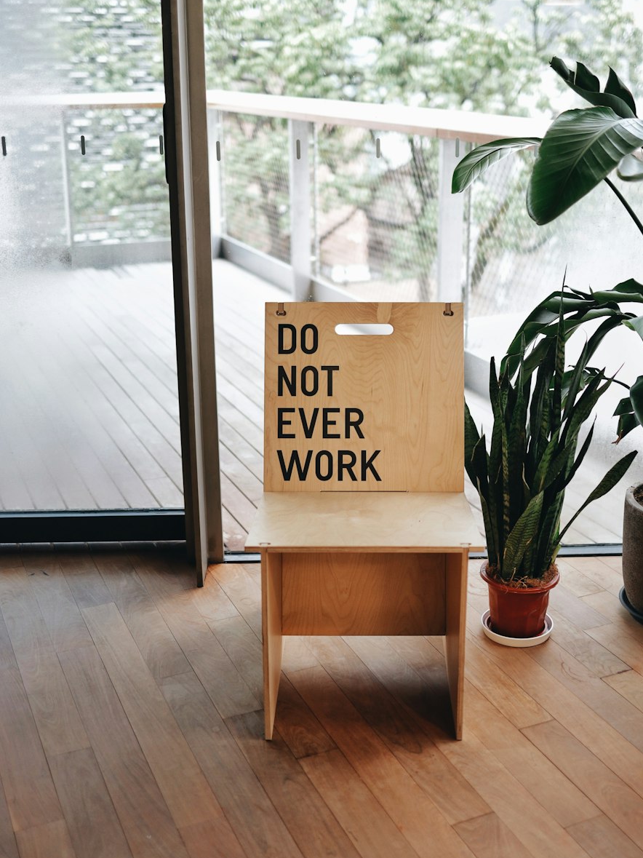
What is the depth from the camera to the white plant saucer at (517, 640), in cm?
243.4
